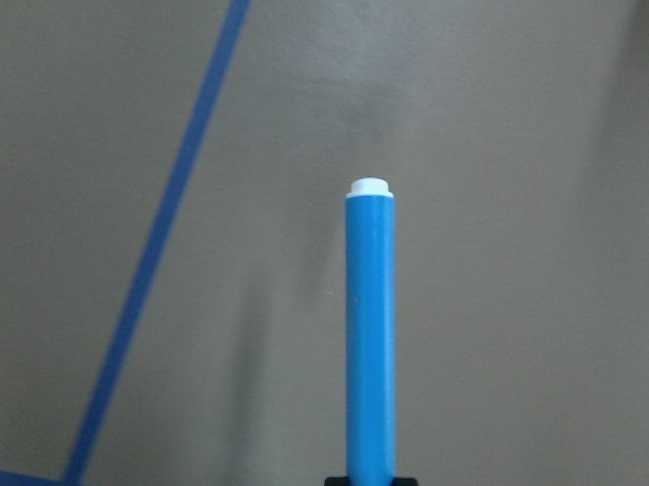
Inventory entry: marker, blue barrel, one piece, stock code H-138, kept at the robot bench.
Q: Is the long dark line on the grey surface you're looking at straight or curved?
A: The line is straight.
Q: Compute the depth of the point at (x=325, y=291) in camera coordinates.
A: About 284 millimetres
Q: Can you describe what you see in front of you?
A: I see a bright blue, marker-like stick with a white end in front of a plain grey surface that has a darker blue line running across it on the left.
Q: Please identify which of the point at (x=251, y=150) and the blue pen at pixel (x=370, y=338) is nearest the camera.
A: The blue pen at pixel (x=370, y=338)
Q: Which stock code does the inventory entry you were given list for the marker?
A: H-138
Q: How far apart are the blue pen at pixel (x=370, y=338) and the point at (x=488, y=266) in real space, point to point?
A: About 178 millimetres
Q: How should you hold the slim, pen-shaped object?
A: Gently but firmly, around its barrel.
